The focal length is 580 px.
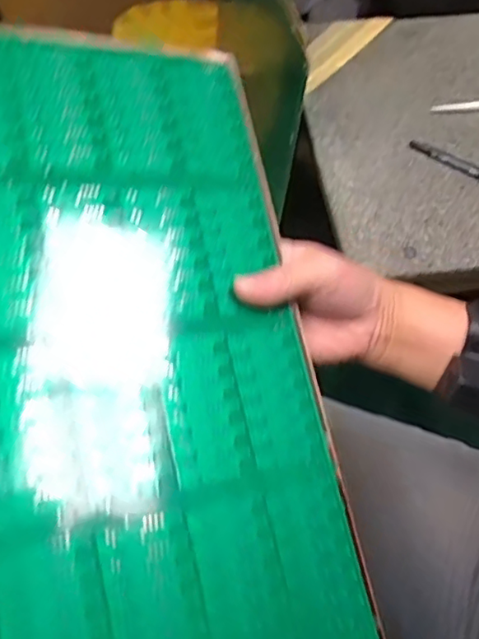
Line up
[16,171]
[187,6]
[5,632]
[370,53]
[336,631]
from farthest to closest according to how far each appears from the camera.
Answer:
[187,6]
[370,53]
[16,171]
[336,631]
[5,632]

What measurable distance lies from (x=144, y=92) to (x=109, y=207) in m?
0.081

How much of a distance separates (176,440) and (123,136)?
0.176 m

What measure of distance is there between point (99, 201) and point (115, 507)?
0.531 feet

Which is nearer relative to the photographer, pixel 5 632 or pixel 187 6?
pixel 5 632

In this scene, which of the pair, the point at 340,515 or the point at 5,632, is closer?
the point at 5,632

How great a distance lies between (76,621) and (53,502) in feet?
0.173

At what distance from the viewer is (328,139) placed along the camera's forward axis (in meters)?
0.683

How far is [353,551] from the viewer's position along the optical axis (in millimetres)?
302

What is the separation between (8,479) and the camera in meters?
0.260

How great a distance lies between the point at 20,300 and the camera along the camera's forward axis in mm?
293

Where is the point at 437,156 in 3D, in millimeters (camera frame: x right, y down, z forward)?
(223, -180, 663)

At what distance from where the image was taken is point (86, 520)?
266mm

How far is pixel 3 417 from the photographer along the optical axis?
0.270 meters

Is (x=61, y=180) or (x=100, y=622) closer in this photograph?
(x=100, y=622)

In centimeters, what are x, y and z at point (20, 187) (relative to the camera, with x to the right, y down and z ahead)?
(-11.1, -6.6, 31.4)

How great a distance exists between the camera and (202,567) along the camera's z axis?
271mm

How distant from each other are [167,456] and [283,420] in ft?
0.228

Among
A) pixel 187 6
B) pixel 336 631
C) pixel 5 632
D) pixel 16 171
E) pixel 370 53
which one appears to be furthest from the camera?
pixel 187 6

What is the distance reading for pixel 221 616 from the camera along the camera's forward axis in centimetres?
26.4

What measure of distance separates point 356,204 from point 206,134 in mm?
295

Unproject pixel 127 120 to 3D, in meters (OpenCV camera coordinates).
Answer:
(-0.063, -0.111, 0.350)

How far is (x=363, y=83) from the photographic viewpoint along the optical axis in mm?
740
